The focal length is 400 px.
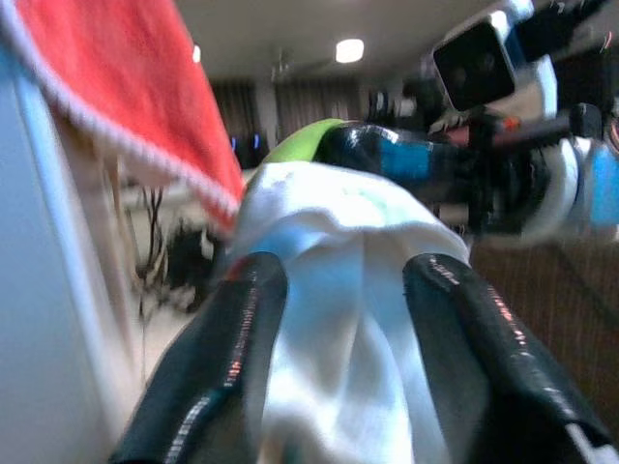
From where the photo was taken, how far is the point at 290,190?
114mm

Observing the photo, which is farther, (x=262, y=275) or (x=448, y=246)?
(x=448, y=246)

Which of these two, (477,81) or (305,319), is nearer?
(305,319)

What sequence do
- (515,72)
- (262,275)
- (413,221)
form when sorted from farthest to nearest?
(515,72) > (413,221) > (262,275)

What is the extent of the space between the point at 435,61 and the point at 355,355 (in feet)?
0.520

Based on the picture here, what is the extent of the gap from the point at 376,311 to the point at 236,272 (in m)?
0.050

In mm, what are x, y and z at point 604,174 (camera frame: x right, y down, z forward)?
(147, -28, 197)

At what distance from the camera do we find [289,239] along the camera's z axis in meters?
0.107

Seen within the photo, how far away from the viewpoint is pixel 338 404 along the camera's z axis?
10.3cm

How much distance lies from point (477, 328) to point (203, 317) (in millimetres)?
46

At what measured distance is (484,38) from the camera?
180mm

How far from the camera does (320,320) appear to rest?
0.109m

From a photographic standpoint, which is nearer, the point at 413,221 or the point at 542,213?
the point at 413,221

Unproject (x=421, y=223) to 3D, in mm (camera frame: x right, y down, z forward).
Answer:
(34, -2, 123)

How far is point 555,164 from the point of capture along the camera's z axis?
190 millimetres

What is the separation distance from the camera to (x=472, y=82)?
7.58 inches

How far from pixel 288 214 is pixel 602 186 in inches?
7.02

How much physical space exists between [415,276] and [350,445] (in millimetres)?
45

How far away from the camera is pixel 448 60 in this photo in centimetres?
19.5

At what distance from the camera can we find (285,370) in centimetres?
10.1

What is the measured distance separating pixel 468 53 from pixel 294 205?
0.135 metres

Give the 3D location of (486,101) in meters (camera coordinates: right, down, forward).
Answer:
(0.085, -0.063, 0.193)

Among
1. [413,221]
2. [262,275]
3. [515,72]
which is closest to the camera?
[262,275]
